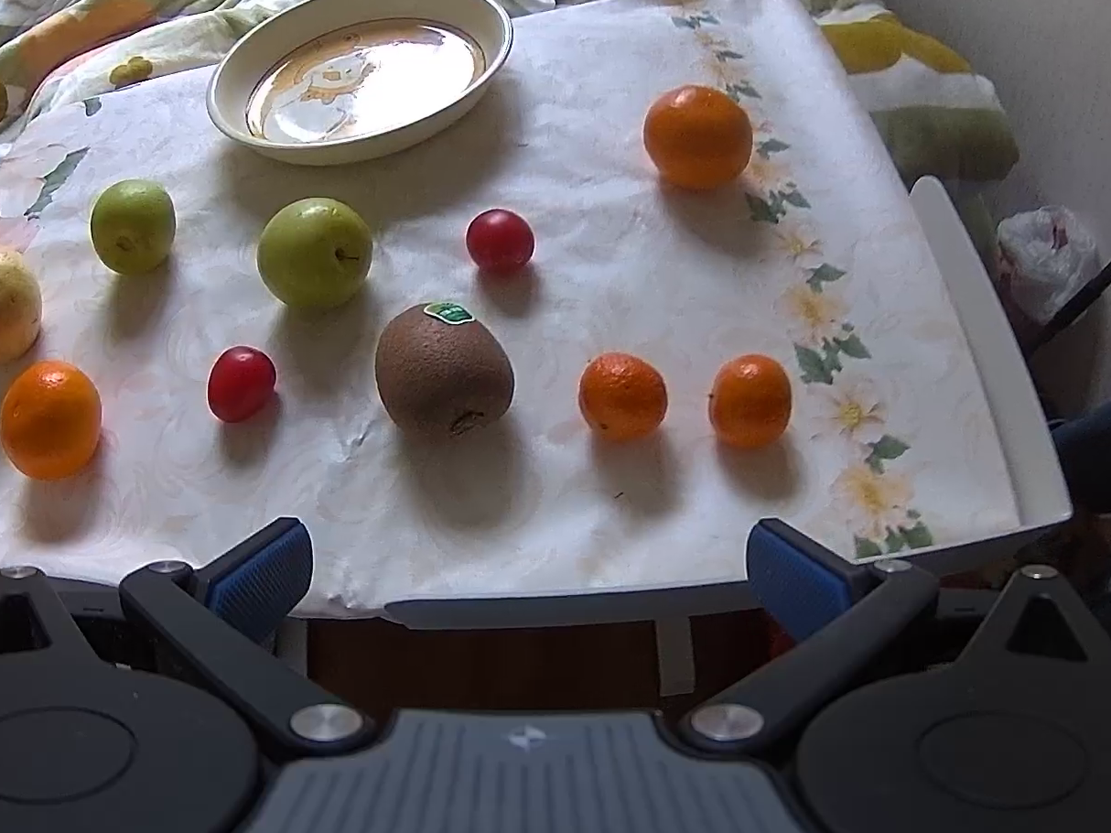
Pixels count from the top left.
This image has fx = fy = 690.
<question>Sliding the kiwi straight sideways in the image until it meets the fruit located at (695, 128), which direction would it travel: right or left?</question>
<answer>Right.</answer>
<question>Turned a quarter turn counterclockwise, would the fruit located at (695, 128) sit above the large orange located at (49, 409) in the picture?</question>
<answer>Yes.</answer>
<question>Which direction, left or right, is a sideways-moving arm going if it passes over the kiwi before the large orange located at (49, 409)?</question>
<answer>Left.</answer>
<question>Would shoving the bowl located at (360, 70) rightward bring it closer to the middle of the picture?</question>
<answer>Yes.</answer>
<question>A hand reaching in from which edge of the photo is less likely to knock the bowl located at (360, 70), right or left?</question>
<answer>Right.</answer>
